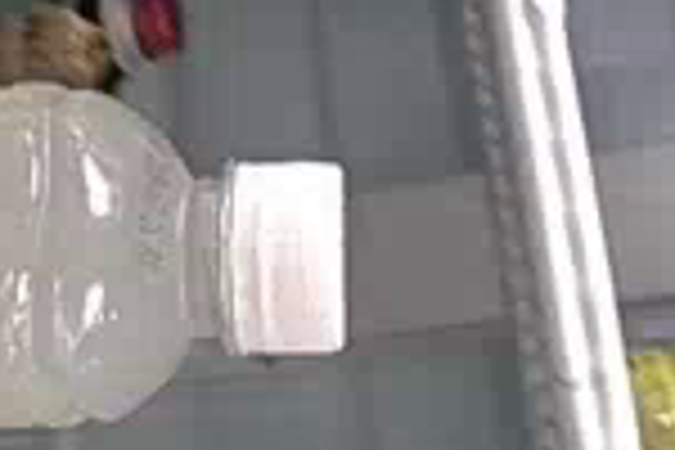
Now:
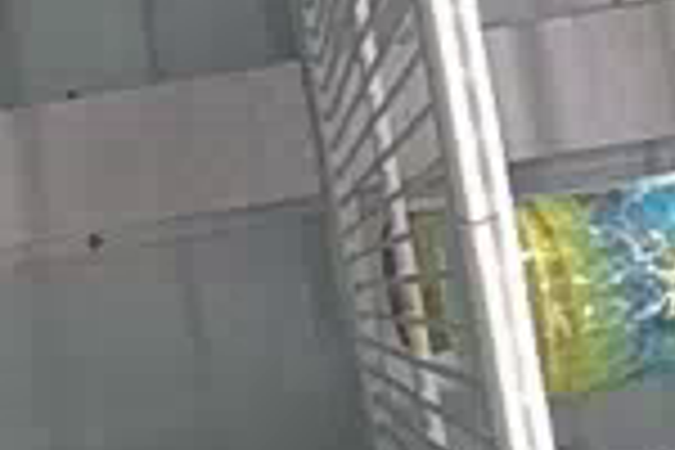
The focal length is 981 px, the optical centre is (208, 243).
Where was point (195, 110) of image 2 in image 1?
[371, 225]
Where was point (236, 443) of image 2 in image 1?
out of view
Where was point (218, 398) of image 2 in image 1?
out of view
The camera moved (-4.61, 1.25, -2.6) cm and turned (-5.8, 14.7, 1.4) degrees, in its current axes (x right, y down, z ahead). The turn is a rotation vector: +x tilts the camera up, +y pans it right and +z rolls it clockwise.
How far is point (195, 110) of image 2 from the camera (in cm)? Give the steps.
Match in image 1: (371, 225)
Lens distortion: small
Corrected for the turn = (371, 225) rotated by (5.8, -14.7, -1.4) degrees = (116, 124)
Parallax in x = 116 - 195 = -79 px
Pixels from centre = 116 - 208 = -92 px
Depth = (focal length × move right - pixels from centre × move ahead) / parallax = (981 × (-4.61) - (-92) × (-2.6)) / (-79) = (-4522.41 - 239.2) / (-79) = -4761.61 / (-79) = 60.3 cm
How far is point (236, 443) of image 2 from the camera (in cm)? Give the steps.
Match in image 1: out of view, so can't triangulate
Estimated depth ≈ 60.7 cm
